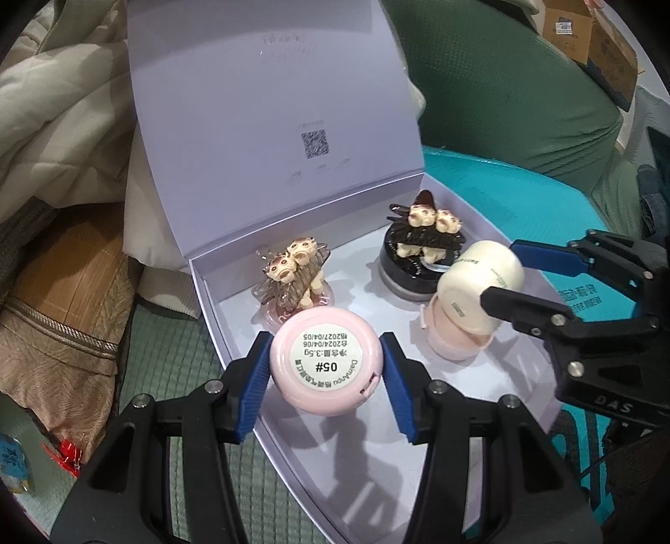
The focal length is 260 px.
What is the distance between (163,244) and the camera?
0.15 metres

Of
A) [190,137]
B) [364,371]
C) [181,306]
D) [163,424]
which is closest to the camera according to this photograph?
[163,424]

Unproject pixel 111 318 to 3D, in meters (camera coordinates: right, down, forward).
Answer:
(-0.173, 0.040, 0.150)

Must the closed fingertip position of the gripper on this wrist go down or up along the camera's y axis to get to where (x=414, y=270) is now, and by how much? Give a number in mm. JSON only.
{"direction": "up", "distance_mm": 33}

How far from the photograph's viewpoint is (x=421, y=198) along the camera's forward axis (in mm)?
179

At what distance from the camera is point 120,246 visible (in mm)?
167

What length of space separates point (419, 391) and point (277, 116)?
173 mm

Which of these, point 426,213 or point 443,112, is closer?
point 426,213

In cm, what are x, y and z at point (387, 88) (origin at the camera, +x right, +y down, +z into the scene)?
(5.2, -15.4, 17.7)

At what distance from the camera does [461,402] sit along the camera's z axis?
66 millimetres

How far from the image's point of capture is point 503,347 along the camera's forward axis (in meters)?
0.17

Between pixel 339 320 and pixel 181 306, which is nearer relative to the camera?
pixel 339 320

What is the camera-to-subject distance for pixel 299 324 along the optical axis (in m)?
0.11

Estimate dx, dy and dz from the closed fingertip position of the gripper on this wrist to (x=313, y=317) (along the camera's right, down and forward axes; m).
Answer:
(-0.006, -0.013, -0.017)

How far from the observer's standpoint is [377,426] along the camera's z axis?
0.14m

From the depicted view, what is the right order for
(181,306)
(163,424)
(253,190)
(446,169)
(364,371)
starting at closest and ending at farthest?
(163,424)
(364,371)
(253,190)
(181,306)
(446,169)

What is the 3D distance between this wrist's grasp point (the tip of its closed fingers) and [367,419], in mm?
70

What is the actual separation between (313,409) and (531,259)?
0.16m

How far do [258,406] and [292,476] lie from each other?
0.05 meters

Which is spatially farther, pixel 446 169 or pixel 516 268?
pixel 446 169

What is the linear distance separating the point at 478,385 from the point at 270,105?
0.25 m

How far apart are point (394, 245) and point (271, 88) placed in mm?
146

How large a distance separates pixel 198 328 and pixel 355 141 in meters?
0.19

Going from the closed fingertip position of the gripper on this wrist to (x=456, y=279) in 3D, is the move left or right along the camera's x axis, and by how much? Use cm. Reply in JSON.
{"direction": "right", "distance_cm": 7.9}

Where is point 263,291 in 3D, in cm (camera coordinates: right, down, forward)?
(-4.5, 1.6, 18.0)

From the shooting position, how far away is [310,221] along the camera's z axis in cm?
19.0

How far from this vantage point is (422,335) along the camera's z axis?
0.18 metres
